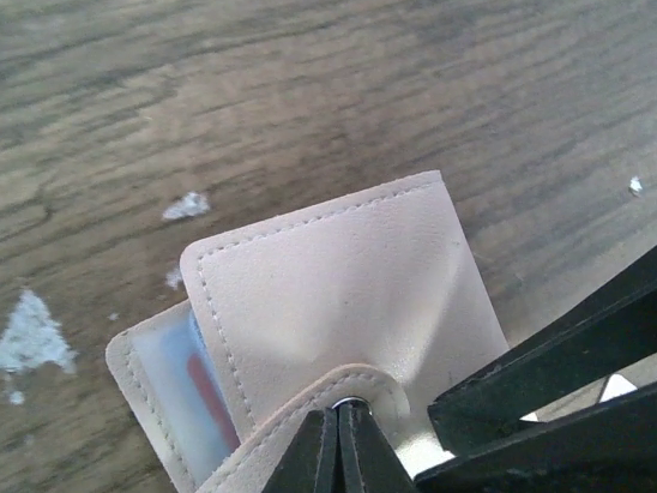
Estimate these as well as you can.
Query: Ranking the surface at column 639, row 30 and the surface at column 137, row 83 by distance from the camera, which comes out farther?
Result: the surface at column 639, row 30
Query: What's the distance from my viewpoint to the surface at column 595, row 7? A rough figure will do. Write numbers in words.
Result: six inches
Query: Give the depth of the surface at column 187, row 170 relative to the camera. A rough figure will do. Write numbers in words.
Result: four inches
